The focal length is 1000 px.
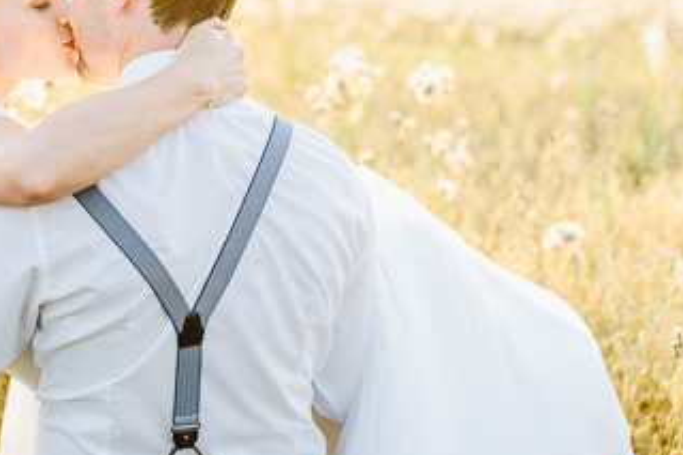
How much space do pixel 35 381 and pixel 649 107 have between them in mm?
5729

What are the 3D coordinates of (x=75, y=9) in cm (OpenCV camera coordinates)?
(-47, -38, 173)

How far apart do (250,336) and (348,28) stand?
905 centimetres

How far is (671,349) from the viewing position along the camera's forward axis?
115 inches

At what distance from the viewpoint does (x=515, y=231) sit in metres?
3.88

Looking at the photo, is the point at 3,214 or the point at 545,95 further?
the point at 545,95

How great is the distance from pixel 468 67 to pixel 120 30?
747cm

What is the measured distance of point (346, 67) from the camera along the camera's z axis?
3.61 meters

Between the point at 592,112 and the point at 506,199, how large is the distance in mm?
2890

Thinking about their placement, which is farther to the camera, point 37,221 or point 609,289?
point 609,289

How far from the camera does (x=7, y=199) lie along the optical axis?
1493 mm

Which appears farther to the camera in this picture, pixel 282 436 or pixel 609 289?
pixel 609 289

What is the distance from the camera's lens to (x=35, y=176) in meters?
1.44

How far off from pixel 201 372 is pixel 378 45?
27.7 feet

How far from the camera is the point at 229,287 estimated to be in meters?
1.64

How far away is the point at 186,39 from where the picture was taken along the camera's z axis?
167cm

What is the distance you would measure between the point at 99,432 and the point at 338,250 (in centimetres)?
52

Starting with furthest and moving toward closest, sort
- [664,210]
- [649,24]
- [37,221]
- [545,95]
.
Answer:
1. [649,24]
2. [545,95]
3. [664,210]
4. [37,221]

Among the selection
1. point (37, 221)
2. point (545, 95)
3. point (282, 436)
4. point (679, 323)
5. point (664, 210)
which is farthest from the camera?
point (545, 95)

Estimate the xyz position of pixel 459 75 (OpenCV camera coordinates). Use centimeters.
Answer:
(96, -124, 825)

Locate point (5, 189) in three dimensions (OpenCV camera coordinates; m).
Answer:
(-0.51, -0.06, 1.48)

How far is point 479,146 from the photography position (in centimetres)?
592

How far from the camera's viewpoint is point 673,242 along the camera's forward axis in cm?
410
